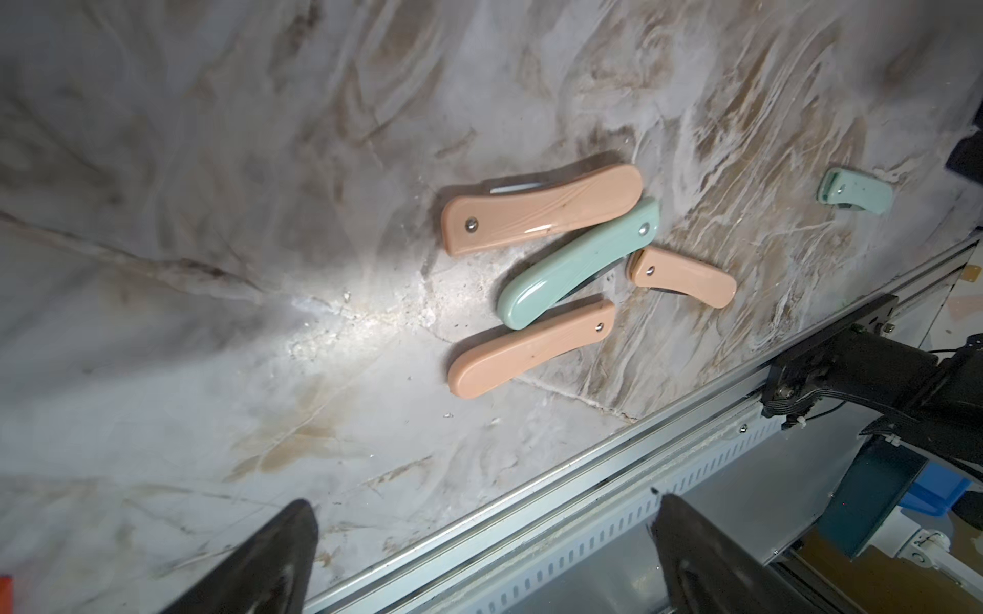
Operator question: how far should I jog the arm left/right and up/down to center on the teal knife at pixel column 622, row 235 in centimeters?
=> 6.9 cm to the right, then 4.5 cm up
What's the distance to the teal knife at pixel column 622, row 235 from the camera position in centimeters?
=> 17.2 cm
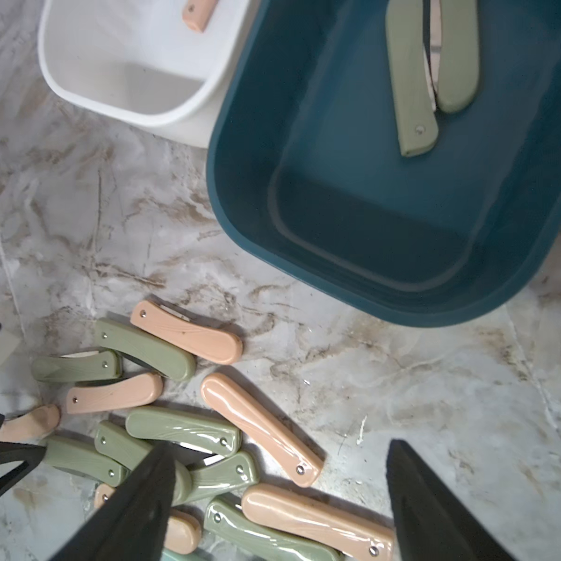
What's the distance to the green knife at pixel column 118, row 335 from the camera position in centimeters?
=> 25.8 cm
